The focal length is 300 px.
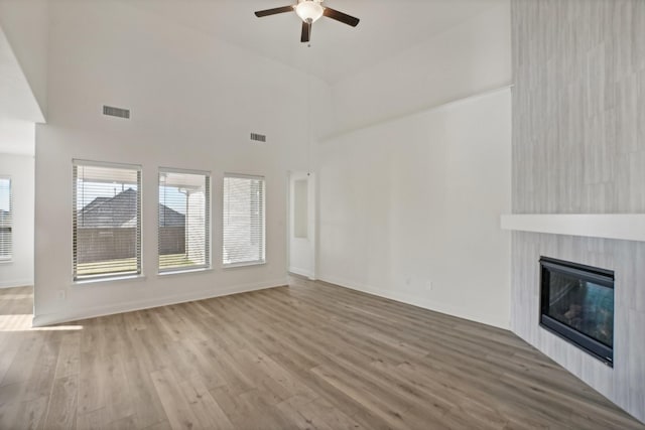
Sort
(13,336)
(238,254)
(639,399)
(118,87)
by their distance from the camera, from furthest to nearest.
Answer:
1. (238,254)
2. (118,87)
3. (13,336)
4. (639,399)

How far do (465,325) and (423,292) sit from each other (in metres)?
0.90

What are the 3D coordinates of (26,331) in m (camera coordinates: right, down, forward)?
(-3.71, 1.47, 3.70)

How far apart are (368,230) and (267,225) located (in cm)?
207

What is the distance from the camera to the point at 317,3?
346 centimetres

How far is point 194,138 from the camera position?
5.18 meters

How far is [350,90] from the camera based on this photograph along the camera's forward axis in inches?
262

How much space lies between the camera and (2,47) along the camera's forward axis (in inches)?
78.7

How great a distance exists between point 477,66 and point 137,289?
6.24 meters

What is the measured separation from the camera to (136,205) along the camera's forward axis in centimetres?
468

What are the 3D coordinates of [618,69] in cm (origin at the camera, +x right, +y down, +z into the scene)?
(234, -115, 234)

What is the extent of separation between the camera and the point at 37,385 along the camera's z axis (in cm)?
253

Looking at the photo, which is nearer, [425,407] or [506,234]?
[425,407]

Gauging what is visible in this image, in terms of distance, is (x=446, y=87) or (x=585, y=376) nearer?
(x=585, y=376)

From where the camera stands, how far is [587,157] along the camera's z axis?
2639mm

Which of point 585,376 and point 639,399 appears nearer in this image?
point 639,399

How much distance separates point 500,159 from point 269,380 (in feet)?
12.5

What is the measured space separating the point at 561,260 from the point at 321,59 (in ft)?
17.5

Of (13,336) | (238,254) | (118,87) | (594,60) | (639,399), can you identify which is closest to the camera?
(639,399)

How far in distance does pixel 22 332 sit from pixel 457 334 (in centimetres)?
539

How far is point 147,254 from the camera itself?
4730 mm

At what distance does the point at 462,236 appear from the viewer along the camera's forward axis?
4332 millimetres

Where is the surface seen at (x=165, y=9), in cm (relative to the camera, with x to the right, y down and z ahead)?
(-244, -320, 459)
